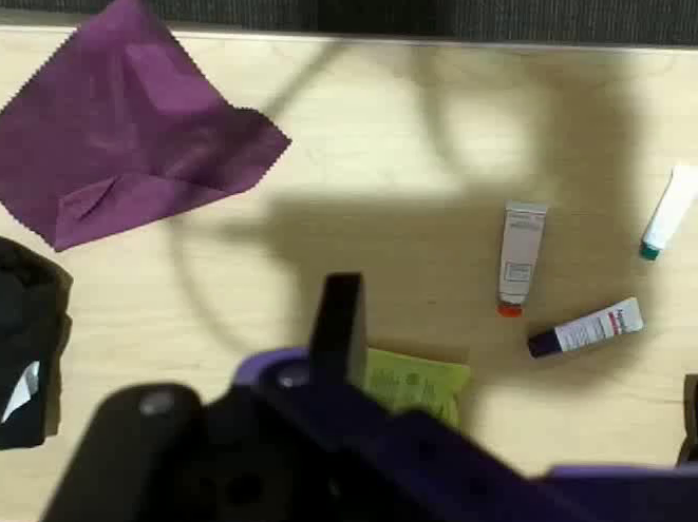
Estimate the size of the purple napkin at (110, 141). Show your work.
Physical size ≈ 12.5 cm
Opposite edges: (36, 71), (184, 211)
Apparent size = sqrt((184 - 36)^2 + (211 - 71)^2) = 204 px
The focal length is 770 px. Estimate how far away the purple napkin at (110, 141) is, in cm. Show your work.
Distance from the camera = focal length * physical size / apparent size = 770 * 12.5 / 204 = 47.2 cm
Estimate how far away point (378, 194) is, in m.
0.525
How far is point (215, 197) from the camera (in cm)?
51.8
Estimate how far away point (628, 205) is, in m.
0.536
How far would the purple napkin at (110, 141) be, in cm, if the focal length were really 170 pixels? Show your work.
Distance from the camera = focal length * physical size / apparent size = 170 * 12.5 / 204 = 10.4 cm
